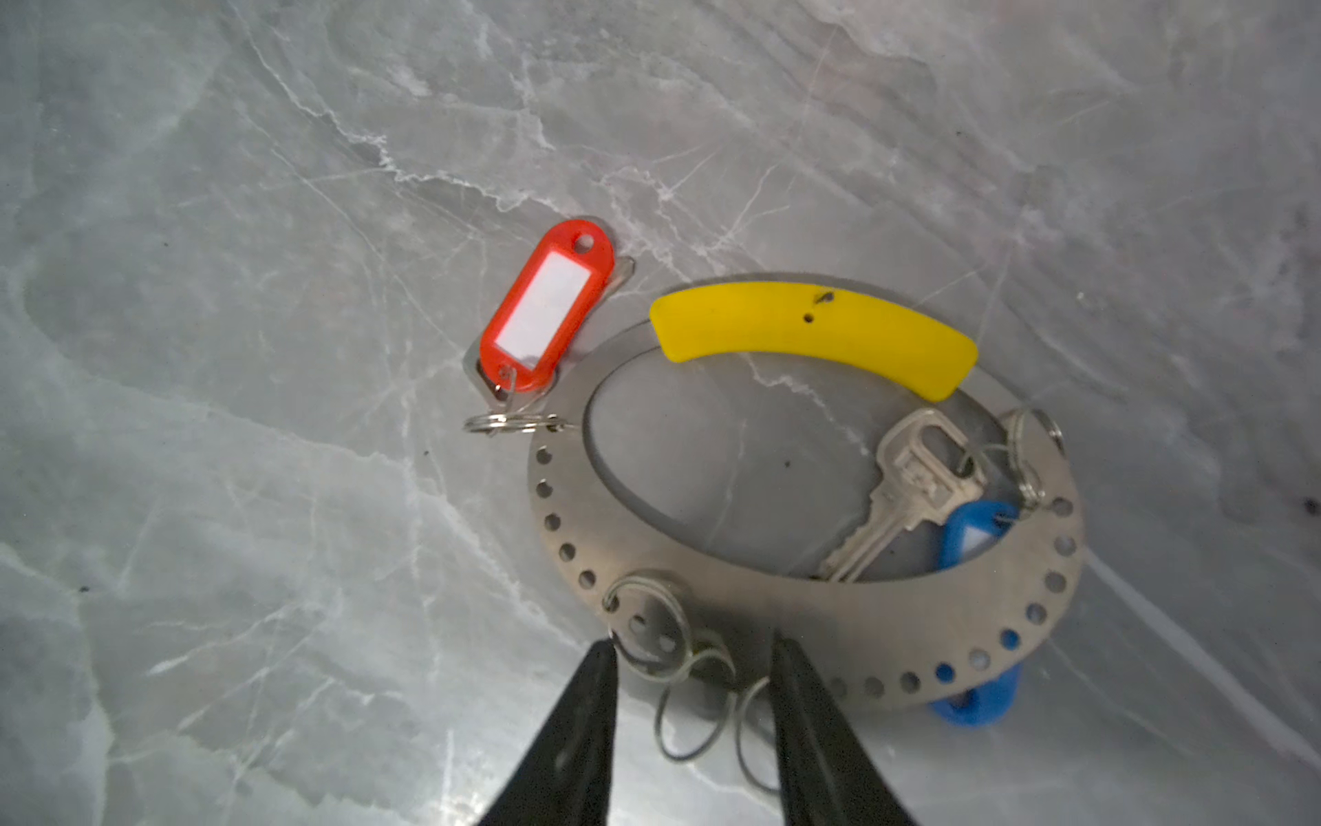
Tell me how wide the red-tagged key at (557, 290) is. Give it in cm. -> About 2.3 centimeters.
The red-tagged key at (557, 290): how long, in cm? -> About 5.0 centimeters.
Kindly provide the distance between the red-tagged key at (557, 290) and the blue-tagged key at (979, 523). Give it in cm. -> About 12.1 centimeters.
